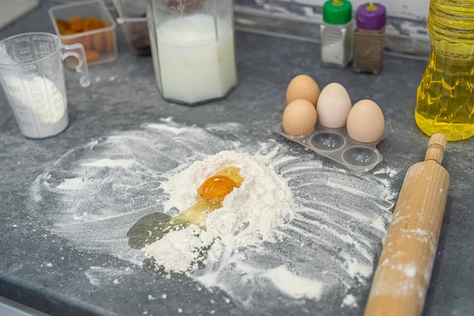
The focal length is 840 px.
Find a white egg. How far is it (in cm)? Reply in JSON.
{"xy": [333, 106], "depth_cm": 106.7}
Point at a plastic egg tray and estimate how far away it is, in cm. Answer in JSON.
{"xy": [338, 147], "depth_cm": 106.3}
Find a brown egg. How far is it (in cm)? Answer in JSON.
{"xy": [366, 122], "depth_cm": 103.8}
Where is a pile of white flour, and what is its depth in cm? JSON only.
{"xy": [226, 220], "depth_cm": 95.6}
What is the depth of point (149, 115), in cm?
117.4
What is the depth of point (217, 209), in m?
0.979
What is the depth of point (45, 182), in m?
1.057
